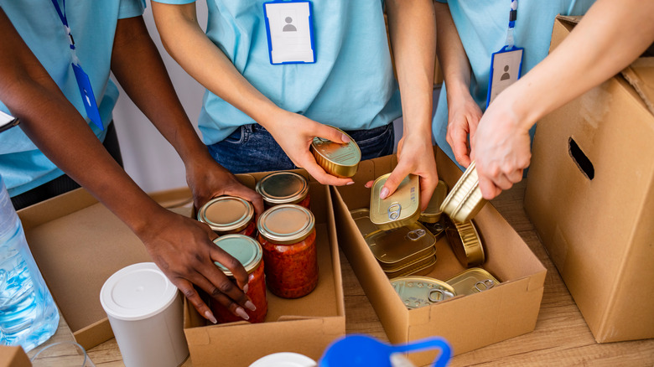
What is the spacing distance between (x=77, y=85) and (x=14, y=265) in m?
0.57

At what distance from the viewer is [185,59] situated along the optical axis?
1.12m

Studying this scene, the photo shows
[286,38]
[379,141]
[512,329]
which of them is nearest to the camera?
[512,329]

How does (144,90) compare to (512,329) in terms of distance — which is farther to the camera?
(144,90)

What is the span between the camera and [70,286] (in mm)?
1021

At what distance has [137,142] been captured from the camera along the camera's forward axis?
2436mm

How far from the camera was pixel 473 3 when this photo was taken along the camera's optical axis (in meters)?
1.20

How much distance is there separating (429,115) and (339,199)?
0.31 meters

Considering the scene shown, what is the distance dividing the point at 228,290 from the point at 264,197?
0.27 metres

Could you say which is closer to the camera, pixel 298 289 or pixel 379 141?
pixel 298 289

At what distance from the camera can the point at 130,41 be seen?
125cm

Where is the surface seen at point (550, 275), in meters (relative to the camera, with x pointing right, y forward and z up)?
(0.49, 1.06, -0.20)

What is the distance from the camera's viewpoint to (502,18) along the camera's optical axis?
3.85 ft

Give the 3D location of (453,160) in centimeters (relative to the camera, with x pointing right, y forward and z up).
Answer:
(34, 128, 6)

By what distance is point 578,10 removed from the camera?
114cm

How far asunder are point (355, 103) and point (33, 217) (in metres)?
0.84

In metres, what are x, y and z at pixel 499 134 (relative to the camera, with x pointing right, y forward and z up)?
(0.31, 0.86, 0.09)

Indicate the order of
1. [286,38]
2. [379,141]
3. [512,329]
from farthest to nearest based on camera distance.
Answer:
1. [379,141]
2. [286,38]
3. [512,329]

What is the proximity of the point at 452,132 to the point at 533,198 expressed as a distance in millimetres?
262

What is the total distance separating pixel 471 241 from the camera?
1049 mm

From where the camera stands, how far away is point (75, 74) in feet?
3.94

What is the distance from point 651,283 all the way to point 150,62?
1.21 meters
